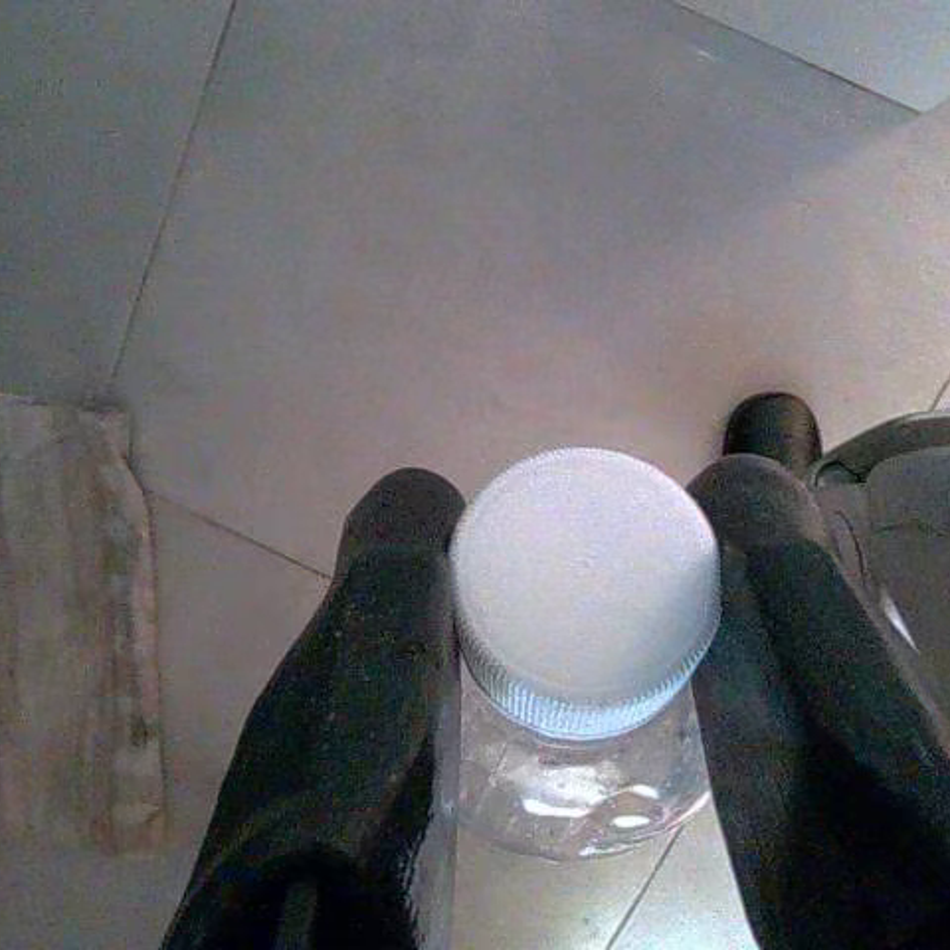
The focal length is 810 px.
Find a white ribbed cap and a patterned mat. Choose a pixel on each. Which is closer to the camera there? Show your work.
White ribbed cap: pixel (586, 596), depth ≈ 8.0 cm
Patterned mat: pixel (12, 616), depth ≈ 66.3 cm
Comparison: 8.0 < 66.3
Answer: white ribbed cap
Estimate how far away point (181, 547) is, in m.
0.667
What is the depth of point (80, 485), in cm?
65.0
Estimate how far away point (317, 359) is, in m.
0.631
